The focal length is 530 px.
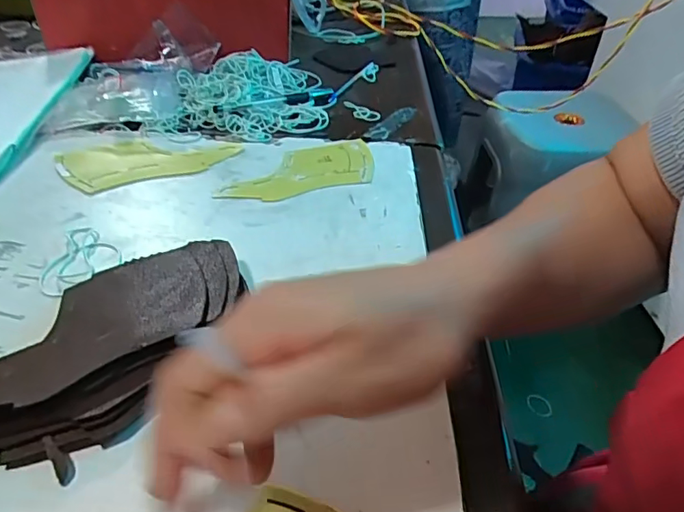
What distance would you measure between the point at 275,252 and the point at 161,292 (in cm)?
9.5

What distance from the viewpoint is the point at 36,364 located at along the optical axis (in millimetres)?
281

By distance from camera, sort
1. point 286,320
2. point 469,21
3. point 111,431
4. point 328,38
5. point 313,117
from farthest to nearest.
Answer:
point 469,21 > point 328,38 > point 313,117 > point 111,431 > point 286,320

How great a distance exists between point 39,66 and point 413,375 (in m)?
0.601

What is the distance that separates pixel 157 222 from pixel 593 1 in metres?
1.840

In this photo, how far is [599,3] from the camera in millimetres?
1780

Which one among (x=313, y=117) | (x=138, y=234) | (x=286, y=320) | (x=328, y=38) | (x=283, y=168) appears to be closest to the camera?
(x=286, y=320)

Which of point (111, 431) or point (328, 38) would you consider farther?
point (328, 38)

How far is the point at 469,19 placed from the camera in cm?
176.0

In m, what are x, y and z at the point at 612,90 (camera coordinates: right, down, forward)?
(0.643, -0.395, 1.275)

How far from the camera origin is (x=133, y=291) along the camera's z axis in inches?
12.69

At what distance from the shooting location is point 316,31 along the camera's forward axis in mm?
762

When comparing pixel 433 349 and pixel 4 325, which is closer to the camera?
pixel 433 349

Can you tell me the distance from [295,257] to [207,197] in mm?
106

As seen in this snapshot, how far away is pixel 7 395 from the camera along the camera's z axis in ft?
0.861

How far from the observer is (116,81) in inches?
21.67

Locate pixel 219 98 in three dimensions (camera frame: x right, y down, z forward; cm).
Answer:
(-12.9, -16.6, 56.3)

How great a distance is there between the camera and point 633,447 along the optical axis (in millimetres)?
205

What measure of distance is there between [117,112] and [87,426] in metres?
0.337

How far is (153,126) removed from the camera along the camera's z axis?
519 millimetres

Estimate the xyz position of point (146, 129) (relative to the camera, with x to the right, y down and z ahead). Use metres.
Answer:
(-0.191, -0.124, 0.521)

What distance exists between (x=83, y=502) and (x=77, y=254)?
0.188m

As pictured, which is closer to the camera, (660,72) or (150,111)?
(150,111)
